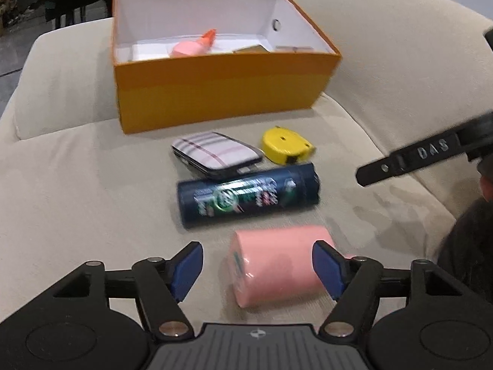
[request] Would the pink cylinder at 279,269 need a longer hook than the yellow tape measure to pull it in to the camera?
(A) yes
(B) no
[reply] (B)
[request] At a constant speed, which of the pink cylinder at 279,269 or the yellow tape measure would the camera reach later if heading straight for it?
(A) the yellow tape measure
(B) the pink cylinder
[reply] (A)
